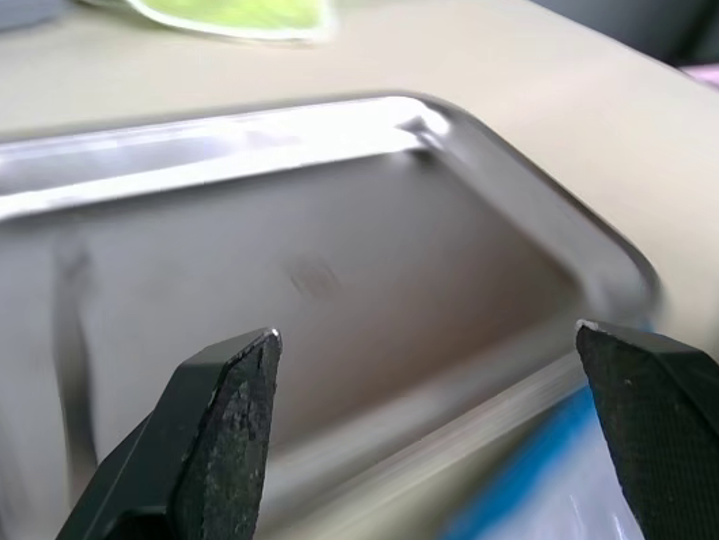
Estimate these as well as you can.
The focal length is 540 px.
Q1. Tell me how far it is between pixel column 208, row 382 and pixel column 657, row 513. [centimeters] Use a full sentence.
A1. Pixel column 657, row 513 lies at a distance from pixel column 208, row 382 of about 6.7 centimeters.

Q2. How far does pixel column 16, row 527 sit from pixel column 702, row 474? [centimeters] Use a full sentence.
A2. The direct distance between pixel column 702, row 474 and pixel column 16, row 527 works out to 17.0 centimeters.

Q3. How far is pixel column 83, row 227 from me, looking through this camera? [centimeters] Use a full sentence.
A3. From the viewpoint of this photo, pixel column 83, row 227 is 25.2 centimeters away.

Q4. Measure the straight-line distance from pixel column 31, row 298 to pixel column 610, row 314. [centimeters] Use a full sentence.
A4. The 3D distance between pixel column 31, row 298 and pixel column 610, row 314 comes to 25.9 centimeters.

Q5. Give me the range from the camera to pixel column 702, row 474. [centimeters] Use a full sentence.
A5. Seen from the camera, pixel column 702, row 474 lies at a depth of 6.4 centimeters.

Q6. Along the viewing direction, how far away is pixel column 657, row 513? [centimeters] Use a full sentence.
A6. From the lens, pixel column 657, row 513 is about 7.4 centimeters away.

